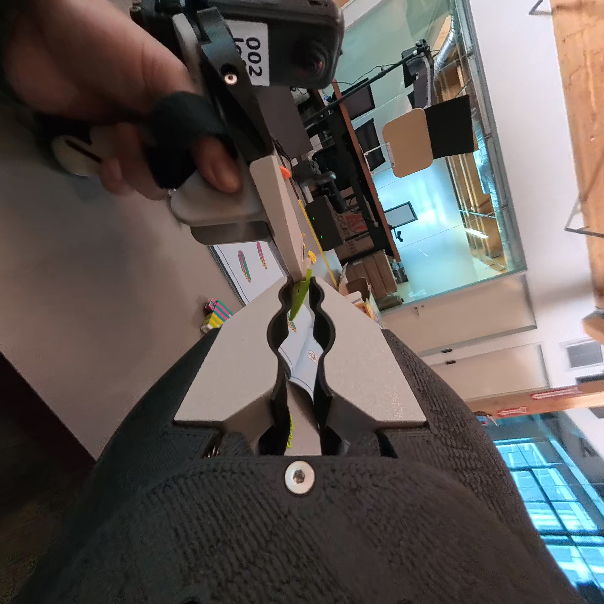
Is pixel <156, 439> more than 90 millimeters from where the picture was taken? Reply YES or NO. NO.
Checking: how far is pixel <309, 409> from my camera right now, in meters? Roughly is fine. Approx. 0.33 meters.
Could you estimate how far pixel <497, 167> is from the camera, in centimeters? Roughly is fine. Approx. 326 centimeters.
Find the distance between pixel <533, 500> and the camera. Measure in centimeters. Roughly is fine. Approx. 412 centimeters.
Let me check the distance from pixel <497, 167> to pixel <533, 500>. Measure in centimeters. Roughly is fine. Approx. 518 centimeters.
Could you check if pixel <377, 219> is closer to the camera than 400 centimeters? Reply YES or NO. YES.
